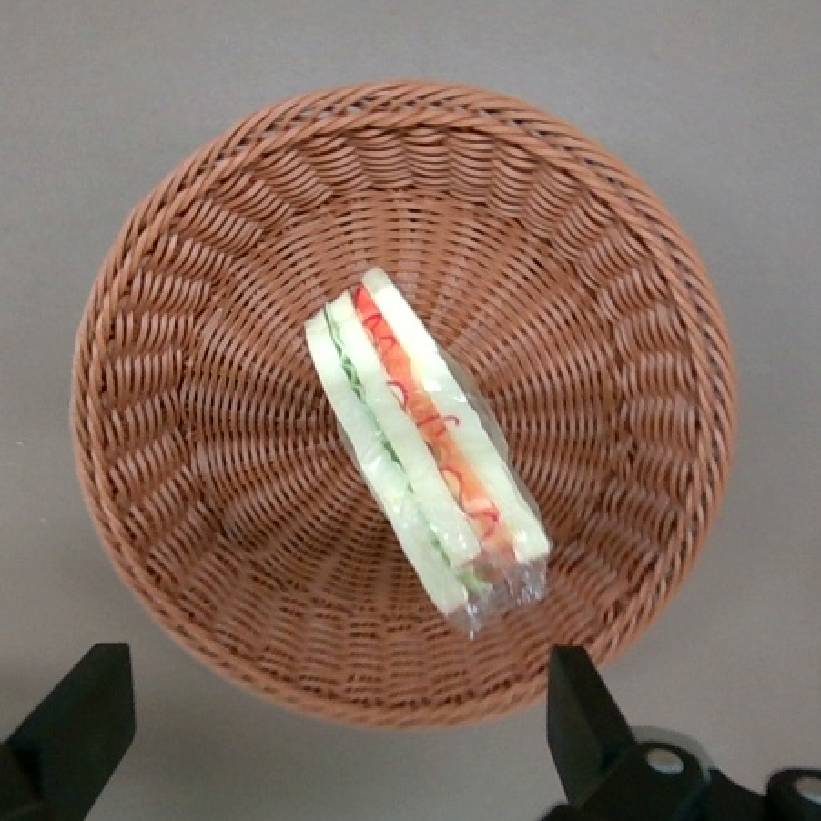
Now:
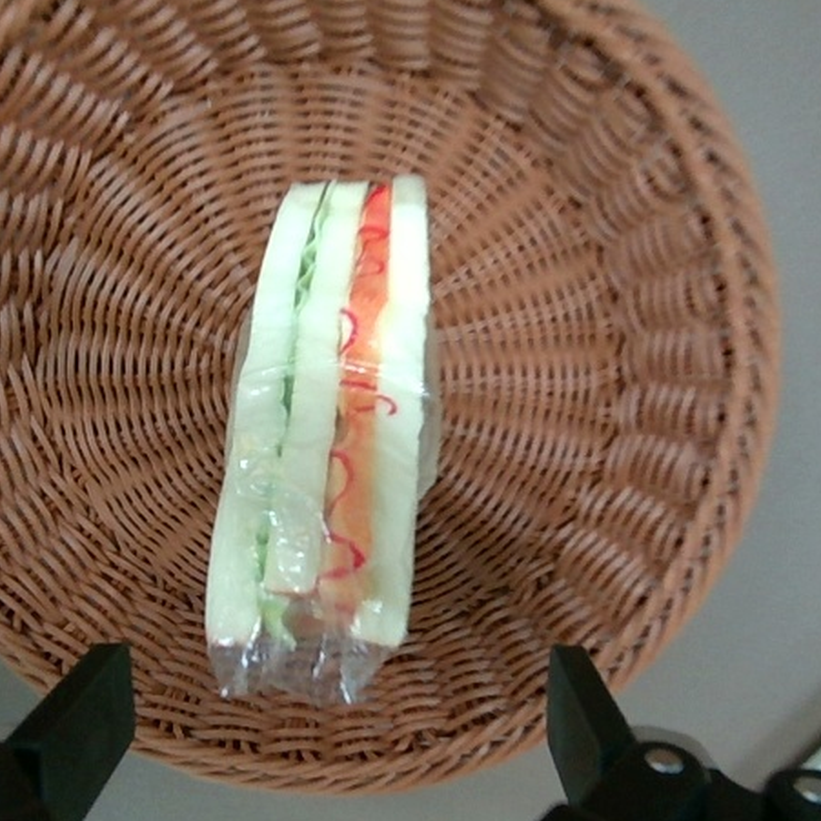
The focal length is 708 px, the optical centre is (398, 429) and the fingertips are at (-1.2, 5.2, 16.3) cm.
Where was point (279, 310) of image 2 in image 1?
[352, 406]
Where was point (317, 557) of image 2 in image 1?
[471, 532]
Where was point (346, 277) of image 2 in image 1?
[377, 362]
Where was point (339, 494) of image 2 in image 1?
[459, 490]
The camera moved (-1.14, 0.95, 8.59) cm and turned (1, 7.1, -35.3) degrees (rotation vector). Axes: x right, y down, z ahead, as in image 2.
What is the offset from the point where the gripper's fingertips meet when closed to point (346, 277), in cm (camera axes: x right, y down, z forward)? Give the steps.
Match in image 1: (377, 362)
Lens distortion: small
Corrected for the turn = (377, 362) rotated by (-1, -7.1, 35.3) degrees = (333, 347)
Disparity in y = 347 - 277 = 70 px
Pixels from centre = 347 - 429 = -82 px
Depth = (focal length * move down - pixels from centre * move ahead) / disparity = (708 * 0.95 - (-82) * 8.59) / 70 = (672.6 - (-704.38)) / 70 = 1376.98 / 70 = 19.7 cm
Right of the camera = (x - centre x) * depth / focal length = (346 - 398) * 19.7 / 708 = -1.4 cm
Down from the camera = (y - centre y) * depth / focal length = (277 - 429) * 19.7 / 708 = -4.2 cm
Offset = (right, down, depth) - fingertips = (-1.4, -4.2, 19.7) - (-1.2, 5.2, 16.3) = (-0.2, -9.4, 3.4) cm
Would the fingertips close on that exact spot? no
